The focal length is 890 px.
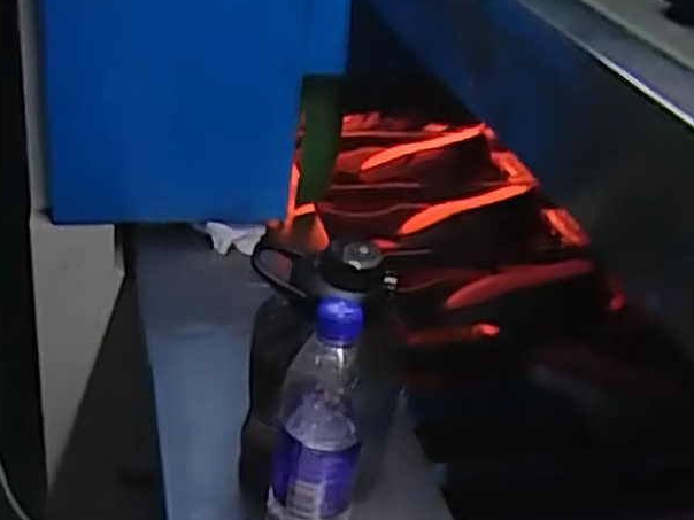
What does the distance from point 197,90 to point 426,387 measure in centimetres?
59.5

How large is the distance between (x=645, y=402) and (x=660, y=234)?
0.33m

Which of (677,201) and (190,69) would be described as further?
(190,69)

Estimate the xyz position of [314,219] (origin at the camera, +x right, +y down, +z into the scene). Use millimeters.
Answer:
(-48, -55, 1212)

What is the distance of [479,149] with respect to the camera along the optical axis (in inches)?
56.42

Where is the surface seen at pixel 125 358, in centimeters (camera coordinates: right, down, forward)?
(-30.5, 13.6, 119.5)

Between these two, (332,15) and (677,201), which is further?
(332,15)

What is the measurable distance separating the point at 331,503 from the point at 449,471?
0.816 feet

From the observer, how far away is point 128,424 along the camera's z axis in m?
1.26

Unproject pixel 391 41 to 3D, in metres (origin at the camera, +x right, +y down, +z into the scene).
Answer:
(0.044, -0.231, 0.947)

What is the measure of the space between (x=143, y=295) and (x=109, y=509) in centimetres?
47.1

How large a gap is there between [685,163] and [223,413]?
0.49 m

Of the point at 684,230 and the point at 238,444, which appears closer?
the point at 684,230

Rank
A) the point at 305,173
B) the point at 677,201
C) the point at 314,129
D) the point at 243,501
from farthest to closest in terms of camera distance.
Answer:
the point at 305,173
the point at 314,129
the point at 243,501
the point at 677,201

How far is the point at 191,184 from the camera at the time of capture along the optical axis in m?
1.45

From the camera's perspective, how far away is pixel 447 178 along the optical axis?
1398 mm

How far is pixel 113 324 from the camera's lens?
1.17m

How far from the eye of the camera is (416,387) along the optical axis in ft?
3.25

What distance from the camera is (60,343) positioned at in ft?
3.95

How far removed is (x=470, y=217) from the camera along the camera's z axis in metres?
1.24

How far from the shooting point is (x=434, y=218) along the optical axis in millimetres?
1265

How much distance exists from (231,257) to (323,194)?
33.0cm

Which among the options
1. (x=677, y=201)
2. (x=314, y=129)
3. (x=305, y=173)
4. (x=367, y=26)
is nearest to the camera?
(x=677, y=201)
